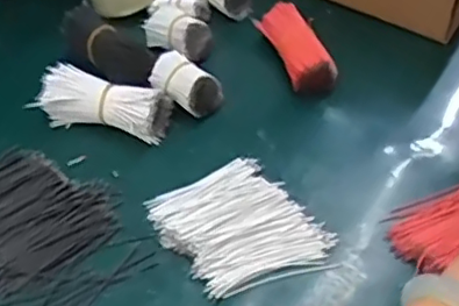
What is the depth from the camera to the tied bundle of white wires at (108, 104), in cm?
52.7
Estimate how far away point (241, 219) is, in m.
0.47
